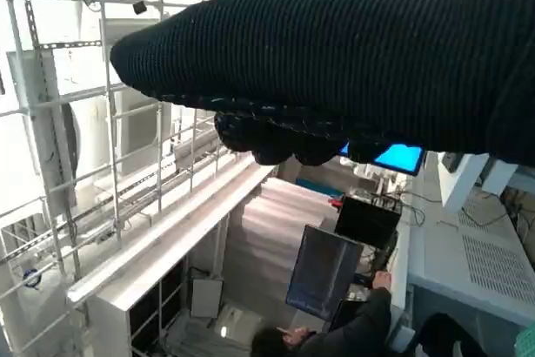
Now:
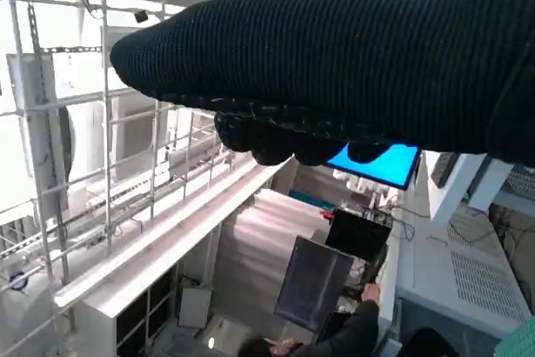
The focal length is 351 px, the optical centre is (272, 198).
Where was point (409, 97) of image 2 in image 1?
on the gripper
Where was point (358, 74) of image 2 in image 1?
on the gripper
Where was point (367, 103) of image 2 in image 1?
on the gripper
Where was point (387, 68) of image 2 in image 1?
on the gripper
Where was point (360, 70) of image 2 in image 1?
on the gripper
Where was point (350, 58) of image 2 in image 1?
on the gripper
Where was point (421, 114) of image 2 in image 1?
on the gripper
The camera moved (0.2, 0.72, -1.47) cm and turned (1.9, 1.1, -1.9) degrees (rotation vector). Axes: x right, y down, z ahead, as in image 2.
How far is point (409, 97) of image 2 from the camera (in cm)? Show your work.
Match in image 1: it moves with the camera, so can't triangulate
Depth ~ 5.9 cm
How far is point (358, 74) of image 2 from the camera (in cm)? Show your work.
Match in image 1: it moves with the camera, so can't triangulate
Depth ~ 6.0 cm
